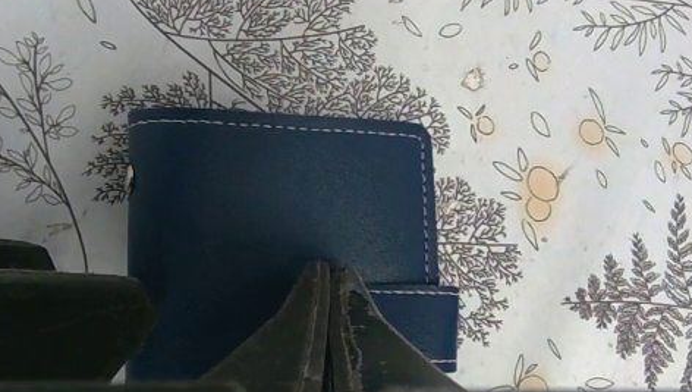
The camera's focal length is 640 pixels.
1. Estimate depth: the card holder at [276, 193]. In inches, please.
It's roughly 5.9 inches from the lens.
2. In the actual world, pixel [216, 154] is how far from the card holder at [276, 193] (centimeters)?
Approximately 1.7 centimeters.
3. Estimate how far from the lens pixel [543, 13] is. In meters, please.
Depth: 0.195 meters.
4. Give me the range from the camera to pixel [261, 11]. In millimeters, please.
I'd estimate 172 millimeters.
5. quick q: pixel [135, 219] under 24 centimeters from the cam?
yes
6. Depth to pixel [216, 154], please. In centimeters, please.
Pixel [216, 154] sits about 14.7 centimeters away.
